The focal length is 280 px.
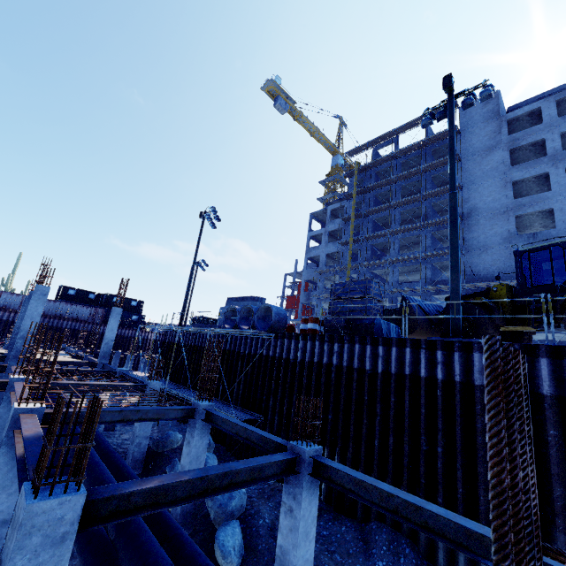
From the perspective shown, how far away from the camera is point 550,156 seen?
28.2m

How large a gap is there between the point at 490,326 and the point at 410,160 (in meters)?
36.9

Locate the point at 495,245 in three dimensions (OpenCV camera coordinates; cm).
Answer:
(2218, -392, 2952)

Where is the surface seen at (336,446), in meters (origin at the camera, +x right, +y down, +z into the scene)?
(2.06, 6.29, 10.91)

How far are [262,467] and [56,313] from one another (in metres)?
47.1

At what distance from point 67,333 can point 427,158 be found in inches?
2036

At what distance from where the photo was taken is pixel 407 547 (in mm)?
8172

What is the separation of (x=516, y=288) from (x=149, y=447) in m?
18.3

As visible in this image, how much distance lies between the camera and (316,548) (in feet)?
28.2

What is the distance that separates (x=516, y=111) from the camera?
3148cm

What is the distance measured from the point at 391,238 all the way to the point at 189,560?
38.0 metres

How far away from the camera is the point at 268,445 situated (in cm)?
777

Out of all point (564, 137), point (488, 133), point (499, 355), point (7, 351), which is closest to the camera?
point (499, 355)

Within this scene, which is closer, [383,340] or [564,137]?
[383,340]

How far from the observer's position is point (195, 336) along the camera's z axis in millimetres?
20766

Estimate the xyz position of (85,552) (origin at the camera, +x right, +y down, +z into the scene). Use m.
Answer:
(-4.64, 6.32, 6.64)

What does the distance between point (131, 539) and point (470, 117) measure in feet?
154

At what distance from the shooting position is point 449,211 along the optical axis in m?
10.8

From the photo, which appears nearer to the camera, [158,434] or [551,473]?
[551,473]

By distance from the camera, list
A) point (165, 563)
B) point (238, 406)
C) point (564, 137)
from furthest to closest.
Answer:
point (564, 137), point (238, 406), point (165, 563)

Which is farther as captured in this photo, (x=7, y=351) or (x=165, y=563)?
(x=7, y=351)

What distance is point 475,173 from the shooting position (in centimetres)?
3284

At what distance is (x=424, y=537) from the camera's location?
817cm
